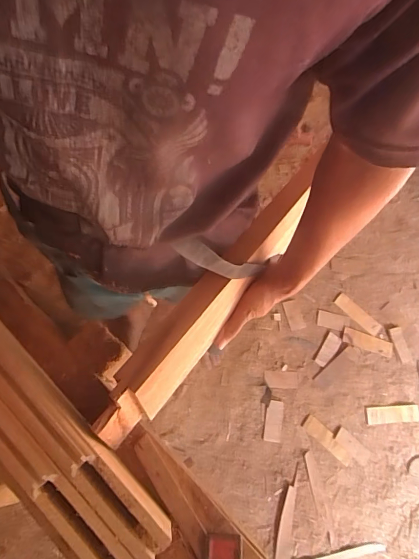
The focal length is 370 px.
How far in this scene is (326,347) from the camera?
50.27 inches

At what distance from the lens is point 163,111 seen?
209 mm

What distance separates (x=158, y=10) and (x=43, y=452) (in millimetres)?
381

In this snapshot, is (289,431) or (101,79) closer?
(101,79)

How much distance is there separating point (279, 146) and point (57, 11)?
0.209m

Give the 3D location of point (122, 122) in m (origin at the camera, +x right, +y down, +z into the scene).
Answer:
(-0.052, -0.095, 0.224)

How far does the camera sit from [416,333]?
1325 millimetres

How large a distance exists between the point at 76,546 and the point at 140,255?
0.288m

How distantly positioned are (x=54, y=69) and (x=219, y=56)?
87 millimetres

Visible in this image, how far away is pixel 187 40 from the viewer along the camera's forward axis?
0.566ft

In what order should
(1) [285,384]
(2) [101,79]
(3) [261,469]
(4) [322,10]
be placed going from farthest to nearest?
1. (1) [285,384]
2. (3) [261,469]
3. (2) [101,79]
4. (4) [322,10]

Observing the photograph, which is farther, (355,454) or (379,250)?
(379,250)

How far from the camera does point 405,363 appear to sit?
1.266 metres

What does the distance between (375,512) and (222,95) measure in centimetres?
128.0

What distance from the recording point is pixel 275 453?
1.120 m

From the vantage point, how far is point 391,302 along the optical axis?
4.524 feet

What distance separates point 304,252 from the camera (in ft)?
1.535

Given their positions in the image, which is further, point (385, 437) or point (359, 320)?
point (359, 320)

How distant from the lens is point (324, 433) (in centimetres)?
115.6

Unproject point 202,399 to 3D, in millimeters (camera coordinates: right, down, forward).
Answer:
(-21, 376, 1143)

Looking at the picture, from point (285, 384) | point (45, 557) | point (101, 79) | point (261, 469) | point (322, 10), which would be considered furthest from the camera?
point (285, 384)

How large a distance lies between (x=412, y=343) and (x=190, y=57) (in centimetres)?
138.2

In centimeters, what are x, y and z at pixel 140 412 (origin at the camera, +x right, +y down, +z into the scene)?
(-8.5, 16.3, 44.7)
